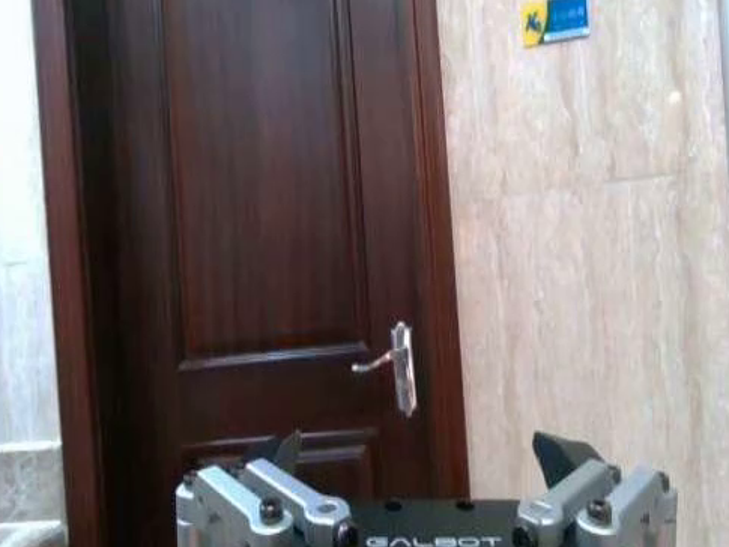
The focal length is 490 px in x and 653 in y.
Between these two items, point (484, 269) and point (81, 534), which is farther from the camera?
point (81, 534)

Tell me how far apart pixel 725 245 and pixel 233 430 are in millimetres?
994

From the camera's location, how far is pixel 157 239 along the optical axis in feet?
3.636

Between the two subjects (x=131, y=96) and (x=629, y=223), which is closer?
(x=629, y=223)

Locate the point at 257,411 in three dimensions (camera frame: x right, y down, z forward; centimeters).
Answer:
(-22.8, 22.0, 105.7)

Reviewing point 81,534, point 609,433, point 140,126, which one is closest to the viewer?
point 609,433

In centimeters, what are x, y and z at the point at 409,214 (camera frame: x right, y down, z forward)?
(9.4, -9.4, 101.7)

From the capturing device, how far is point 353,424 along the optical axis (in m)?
1.023

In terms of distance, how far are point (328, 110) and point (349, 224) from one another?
19.0 cm

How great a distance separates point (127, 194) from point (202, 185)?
0.176 meters

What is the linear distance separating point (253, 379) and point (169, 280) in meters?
0.253

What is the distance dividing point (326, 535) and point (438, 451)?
0.796 m

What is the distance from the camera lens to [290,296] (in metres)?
1.056

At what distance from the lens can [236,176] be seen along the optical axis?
42.71 inches

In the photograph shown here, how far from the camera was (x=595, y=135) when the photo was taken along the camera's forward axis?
86.7 centimetres

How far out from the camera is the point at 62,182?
3.353 ft

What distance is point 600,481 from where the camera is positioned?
139 millimetres

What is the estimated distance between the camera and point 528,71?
2.925 ft

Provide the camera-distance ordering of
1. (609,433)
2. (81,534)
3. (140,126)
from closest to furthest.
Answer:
(609,433)
(81,534)
(140,126)

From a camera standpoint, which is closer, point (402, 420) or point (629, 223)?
point (629, 223)

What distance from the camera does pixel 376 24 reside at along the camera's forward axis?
1.041 m

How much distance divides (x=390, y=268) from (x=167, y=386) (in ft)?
1.735

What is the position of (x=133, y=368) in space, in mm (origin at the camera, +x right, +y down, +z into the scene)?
(-511, 158, 1106)
